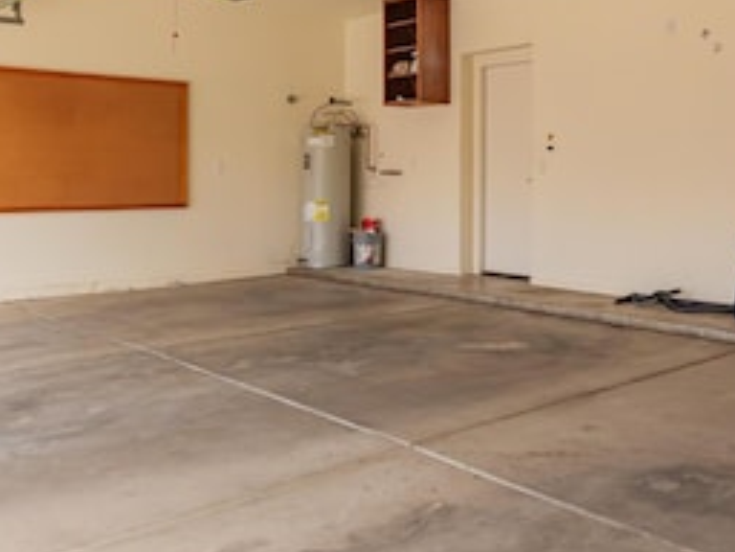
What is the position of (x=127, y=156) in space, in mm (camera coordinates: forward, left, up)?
(8831, 2320, 1256)

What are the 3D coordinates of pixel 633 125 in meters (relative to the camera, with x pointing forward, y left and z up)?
(6.55, -2.26, 1.28)

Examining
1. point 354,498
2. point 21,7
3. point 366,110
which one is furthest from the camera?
point 366,110

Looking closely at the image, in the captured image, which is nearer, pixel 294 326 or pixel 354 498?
pixel 354 498

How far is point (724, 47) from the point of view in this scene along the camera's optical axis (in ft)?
18.8

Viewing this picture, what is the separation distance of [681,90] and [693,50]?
335mm

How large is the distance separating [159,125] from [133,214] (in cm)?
95

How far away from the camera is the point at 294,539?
2.82m

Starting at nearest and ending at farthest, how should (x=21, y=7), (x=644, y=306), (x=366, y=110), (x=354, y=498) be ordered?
(x=354, y=498), (x=644, y=306), (x=21, y=7), (x=366, y=110)

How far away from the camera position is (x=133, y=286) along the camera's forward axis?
9041mm

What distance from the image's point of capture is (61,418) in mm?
4405

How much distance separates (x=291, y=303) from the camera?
7.72 m

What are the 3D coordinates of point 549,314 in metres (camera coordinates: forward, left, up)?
(6.53, -1.49, -0.31)

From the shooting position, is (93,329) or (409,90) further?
(409,90)

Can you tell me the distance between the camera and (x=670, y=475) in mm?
3056

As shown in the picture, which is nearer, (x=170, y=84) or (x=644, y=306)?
(x=644, y=306)

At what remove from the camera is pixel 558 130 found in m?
7.26

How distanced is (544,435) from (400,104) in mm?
5699

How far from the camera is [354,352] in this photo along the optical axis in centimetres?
553

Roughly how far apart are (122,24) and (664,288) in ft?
19.6

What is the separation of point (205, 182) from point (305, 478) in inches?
254

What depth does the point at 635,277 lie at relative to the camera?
668 cm

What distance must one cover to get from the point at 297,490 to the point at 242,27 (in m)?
7.12
